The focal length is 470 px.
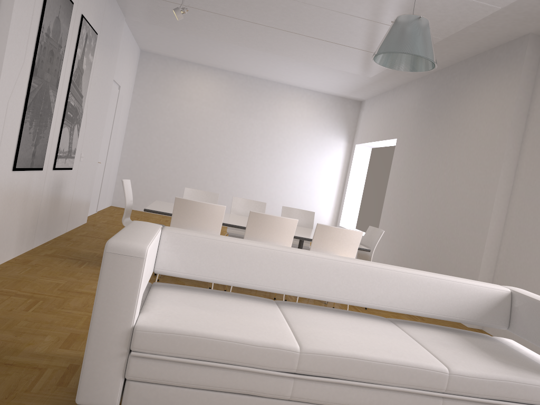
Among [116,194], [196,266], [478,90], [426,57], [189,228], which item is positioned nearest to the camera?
[196,266]

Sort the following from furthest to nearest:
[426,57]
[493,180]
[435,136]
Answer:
[435,136]
[493,180]
[426,57]

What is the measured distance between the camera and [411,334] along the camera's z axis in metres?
2.71

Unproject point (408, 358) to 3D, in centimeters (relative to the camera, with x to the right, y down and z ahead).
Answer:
(67, 80, 226)

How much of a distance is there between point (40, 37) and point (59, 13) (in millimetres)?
505

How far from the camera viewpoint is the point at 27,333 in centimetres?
293

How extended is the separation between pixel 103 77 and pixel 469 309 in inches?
230

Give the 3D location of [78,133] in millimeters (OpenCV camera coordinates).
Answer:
(-2446, -753, 5966)

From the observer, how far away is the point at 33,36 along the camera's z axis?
405 centimetres

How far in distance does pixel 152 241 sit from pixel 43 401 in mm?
919

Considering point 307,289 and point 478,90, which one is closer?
point 307,289

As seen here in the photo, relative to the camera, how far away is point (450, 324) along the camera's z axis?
5483 mm

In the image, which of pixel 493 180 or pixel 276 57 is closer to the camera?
pixel 493 180

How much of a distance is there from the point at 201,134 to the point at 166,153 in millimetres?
874

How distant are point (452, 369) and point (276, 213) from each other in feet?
28.6

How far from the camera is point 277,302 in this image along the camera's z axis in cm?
286

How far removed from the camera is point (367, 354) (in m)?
2.21

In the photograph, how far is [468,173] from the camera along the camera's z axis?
6.11 m

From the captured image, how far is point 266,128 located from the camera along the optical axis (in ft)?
35.5

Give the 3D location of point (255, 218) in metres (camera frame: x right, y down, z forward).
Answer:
(-0.14, 0.24, 4.40)

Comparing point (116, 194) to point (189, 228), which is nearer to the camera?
point (189, 228)

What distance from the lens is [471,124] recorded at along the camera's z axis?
625 centimetres

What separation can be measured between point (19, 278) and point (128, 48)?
6.11 meters
